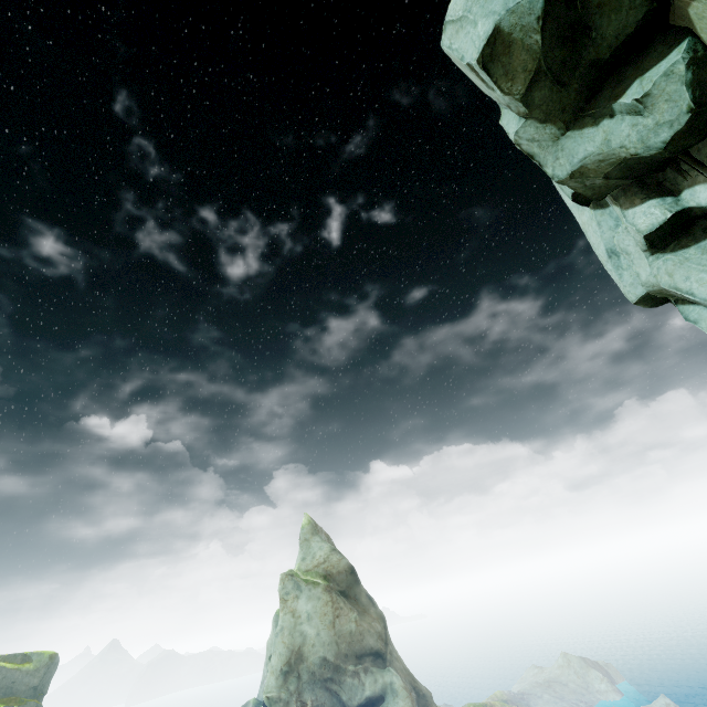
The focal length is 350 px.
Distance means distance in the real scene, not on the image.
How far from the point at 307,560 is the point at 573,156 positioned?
47.0m

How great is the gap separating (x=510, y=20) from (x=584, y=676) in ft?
346

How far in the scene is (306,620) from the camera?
3709 centimetres

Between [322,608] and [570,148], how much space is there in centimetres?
4480

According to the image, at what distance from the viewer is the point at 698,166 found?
5.28 meters

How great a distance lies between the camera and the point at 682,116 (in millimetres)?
4742

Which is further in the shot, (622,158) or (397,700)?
(397,700)

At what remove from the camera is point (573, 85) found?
18.2ft

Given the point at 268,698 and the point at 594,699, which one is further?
the point at 594,699

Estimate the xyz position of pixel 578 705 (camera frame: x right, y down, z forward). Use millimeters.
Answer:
(40660, 63638, 63938)

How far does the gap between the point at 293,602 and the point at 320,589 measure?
3188 mm

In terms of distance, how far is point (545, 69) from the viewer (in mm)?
5430

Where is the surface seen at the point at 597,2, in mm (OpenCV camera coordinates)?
(3289, -4736, 4773)

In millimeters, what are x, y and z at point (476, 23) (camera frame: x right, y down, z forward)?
(1949, -5218, 5594)

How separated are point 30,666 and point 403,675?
152ft

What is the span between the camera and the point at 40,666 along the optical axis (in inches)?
1738

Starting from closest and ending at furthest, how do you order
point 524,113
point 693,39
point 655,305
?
point 693,39, point 524,113, point 655,305

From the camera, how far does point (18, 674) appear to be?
4294 cm

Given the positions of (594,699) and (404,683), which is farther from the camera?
(594,699)

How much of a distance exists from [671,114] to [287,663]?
46.1m

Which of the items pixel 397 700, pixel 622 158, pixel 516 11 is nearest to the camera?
pixel 516 11

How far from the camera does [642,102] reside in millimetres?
4957

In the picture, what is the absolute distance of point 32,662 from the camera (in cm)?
4438
